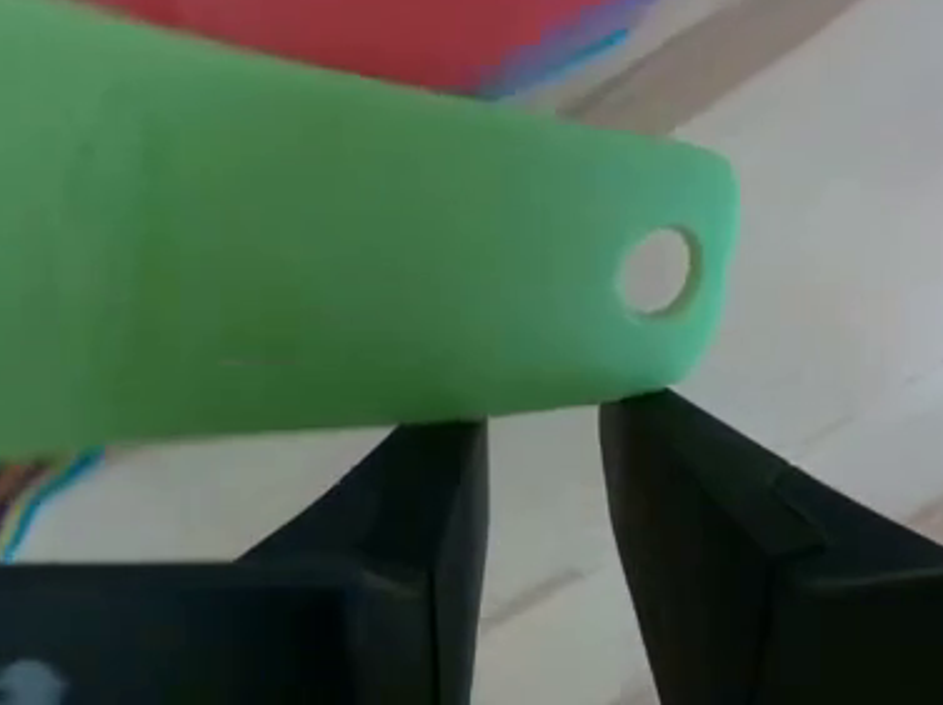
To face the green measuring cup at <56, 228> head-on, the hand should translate 4.8 cm left and 3.3 cm up.
